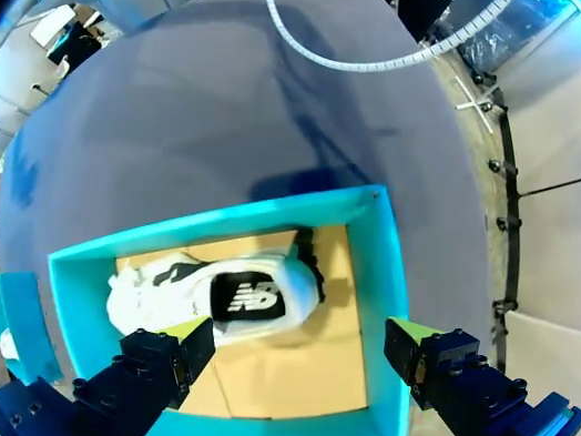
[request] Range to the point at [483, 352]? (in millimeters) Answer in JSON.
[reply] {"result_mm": 254}
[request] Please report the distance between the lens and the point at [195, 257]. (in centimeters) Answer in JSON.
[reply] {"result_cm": 29.1}
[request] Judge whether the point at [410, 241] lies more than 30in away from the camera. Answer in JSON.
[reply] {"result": false}
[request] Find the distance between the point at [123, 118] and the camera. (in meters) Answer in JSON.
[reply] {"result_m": 0.338}
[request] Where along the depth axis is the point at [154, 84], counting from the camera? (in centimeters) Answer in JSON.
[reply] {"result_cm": 34.2}
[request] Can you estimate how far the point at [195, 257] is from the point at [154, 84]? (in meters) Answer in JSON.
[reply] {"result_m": 0.342}
